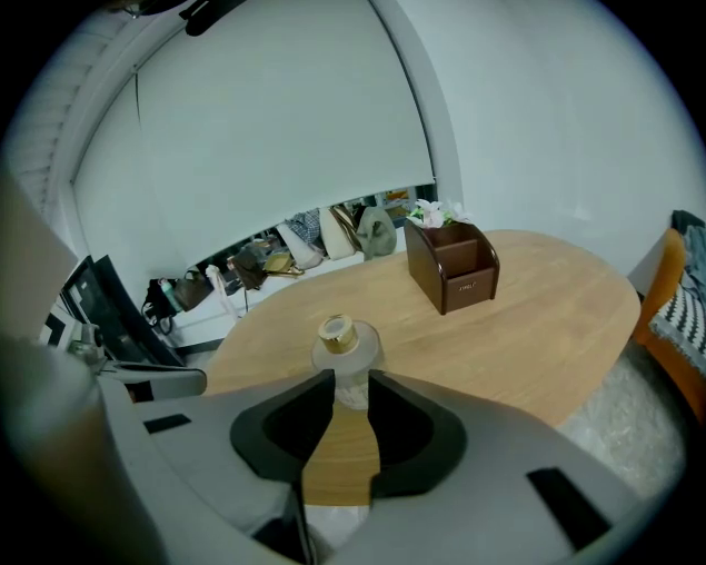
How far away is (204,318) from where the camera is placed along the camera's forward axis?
902 mm

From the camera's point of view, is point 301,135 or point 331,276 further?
point 301,135

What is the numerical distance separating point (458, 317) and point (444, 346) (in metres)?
0.06

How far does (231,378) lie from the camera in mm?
224

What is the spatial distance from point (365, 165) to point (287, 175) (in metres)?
0.41

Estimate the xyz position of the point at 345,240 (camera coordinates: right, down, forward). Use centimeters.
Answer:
(-3.6, -19.1, 75.8)

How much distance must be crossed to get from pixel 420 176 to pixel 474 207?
338 mm

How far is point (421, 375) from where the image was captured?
170 millimetres

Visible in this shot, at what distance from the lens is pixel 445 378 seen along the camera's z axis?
157 millimetres

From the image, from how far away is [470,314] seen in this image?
0.22 m

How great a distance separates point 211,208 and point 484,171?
1.50m

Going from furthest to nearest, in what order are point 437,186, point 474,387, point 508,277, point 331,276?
point 437,186, point 331,276, point 508,277, point 474,387

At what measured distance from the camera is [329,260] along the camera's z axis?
80.6cm

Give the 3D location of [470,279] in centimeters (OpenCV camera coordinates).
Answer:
(16.7, -0.4, 21.1)

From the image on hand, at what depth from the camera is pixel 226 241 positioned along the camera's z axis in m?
0.88

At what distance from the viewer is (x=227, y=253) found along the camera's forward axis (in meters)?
1.08

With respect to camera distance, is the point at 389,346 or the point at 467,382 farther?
the point at 389,346

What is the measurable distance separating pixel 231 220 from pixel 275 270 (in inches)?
16.69

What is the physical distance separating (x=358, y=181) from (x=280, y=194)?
1.381 feet

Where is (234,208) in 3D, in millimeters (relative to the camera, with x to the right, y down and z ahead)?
(-680, -426, 800)

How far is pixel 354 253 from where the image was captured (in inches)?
31.00

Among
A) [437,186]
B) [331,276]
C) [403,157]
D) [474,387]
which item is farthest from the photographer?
[437,186]

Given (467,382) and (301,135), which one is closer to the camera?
(467,382)
